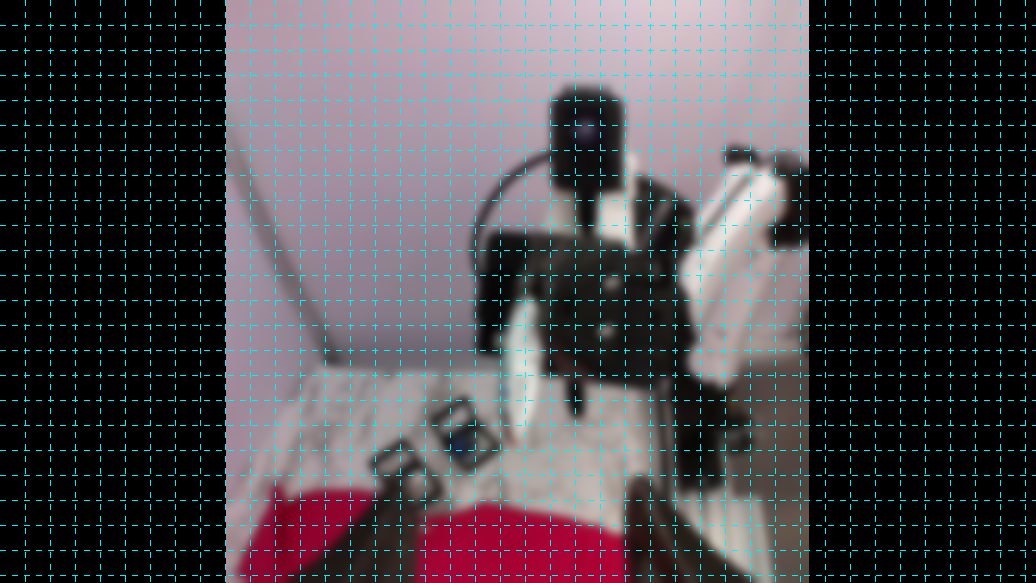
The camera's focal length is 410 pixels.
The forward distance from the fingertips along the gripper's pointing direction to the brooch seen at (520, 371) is 29 mm.
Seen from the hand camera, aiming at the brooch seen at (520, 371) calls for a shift up.
